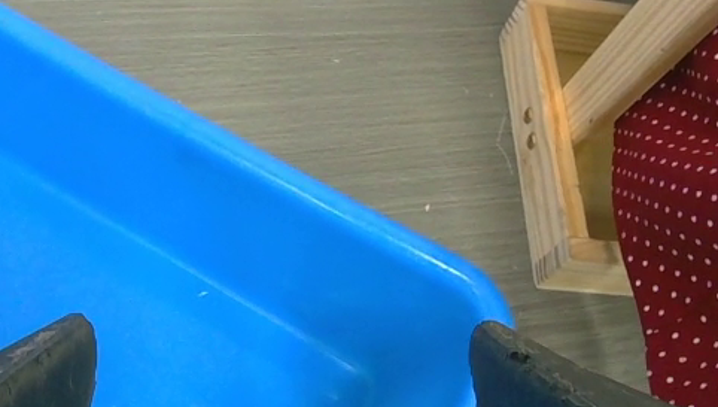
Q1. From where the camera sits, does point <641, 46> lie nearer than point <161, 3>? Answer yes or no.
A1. yes

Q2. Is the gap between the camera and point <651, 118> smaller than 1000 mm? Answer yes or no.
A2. yes

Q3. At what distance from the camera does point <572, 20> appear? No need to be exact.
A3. 533 mm

